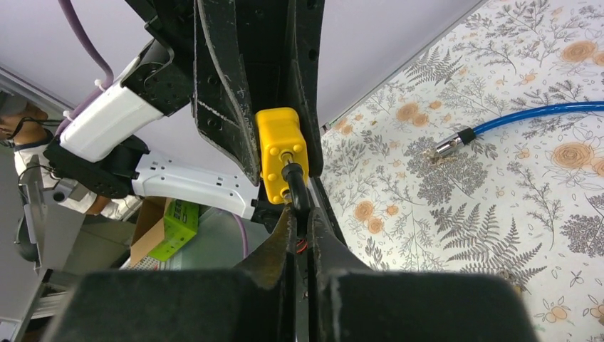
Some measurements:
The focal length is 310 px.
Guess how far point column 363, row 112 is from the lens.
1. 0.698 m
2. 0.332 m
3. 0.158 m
1
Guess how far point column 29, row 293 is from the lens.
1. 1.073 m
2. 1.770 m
2
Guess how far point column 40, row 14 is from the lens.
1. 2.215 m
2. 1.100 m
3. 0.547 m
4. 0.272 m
3
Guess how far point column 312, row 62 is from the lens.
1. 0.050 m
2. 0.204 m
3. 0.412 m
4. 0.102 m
2
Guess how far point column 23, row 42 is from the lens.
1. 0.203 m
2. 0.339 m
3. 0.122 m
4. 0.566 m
4
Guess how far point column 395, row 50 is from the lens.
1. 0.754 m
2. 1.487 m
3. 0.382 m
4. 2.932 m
1
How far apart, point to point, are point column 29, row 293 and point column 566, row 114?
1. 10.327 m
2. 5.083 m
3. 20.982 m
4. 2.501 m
4
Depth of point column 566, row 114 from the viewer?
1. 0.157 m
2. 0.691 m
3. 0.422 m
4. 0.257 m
3
